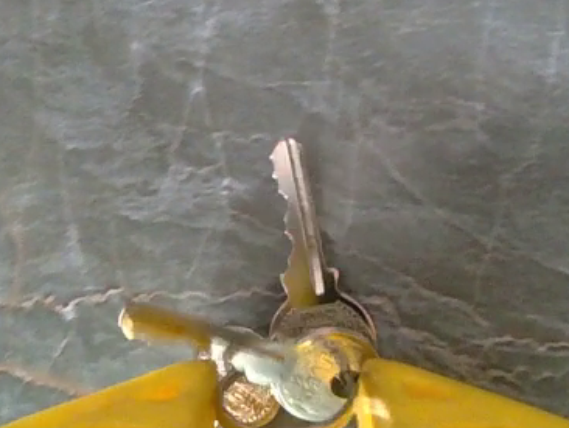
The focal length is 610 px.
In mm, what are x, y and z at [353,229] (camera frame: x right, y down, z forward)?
(11, 2, 95)

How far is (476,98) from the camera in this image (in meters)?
0.088

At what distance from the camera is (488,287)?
9.0 centimetres

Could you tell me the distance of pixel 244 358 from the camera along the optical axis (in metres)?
0.097

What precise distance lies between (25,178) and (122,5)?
0.037 metres

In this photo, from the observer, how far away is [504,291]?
0.089m

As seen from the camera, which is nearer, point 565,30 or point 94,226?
point 565,30

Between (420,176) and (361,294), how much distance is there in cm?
2.0

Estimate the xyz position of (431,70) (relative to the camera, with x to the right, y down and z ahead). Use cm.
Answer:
(2.2, -2.2, 9.0)

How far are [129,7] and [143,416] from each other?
6.9cm

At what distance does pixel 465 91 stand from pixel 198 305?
0.183ft

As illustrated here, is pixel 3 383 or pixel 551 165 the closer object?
pixel 551 165

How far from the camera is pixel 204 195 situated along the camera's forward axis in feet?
0.338

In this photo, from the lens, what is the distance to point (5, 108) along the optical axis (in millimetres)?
115

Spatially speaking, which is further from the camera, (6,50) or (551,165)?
(6,50)

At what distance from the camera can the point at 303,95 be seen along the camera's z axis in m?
0.097

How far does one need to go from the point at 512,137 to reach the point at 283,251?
0.039 m

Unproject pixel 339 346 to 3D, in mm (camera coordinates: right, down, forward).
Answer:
(8, 19, 92)

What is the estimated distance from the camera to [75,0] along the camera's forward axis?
0.358 feet

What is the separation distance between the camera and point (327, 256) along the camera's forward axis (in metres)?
0.097

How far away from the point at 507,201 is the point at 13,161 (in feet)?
0.291
